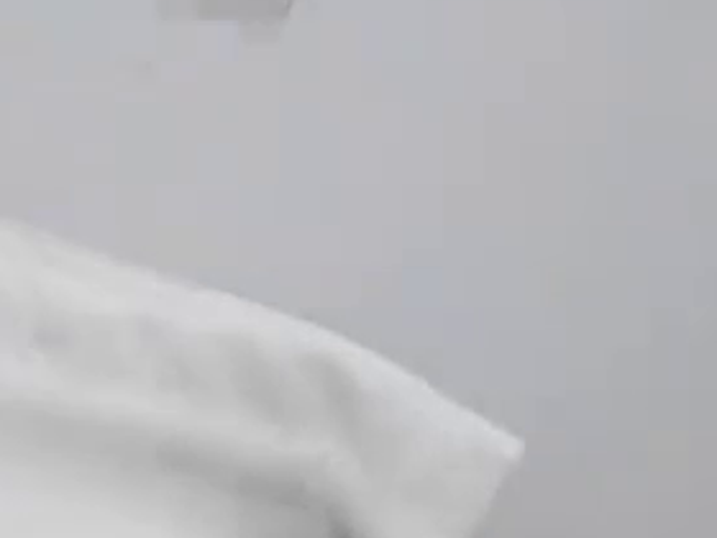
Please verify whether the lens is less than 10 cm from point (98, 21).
no
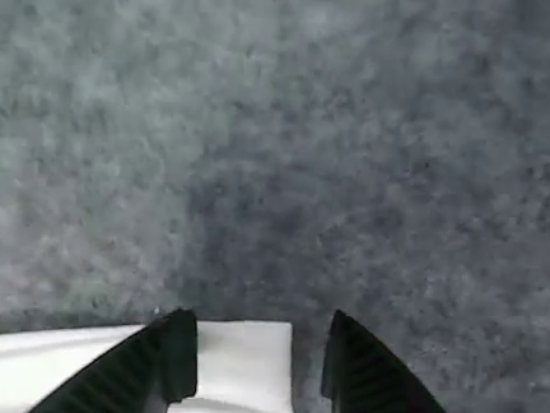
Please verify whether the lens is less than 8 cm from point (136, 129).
no
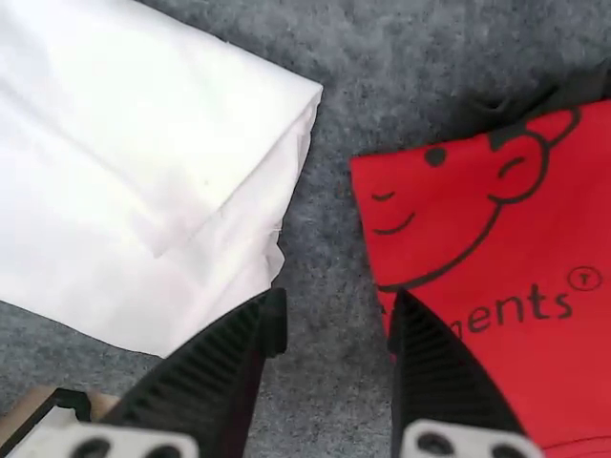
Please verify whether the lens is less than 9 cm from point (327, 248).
no
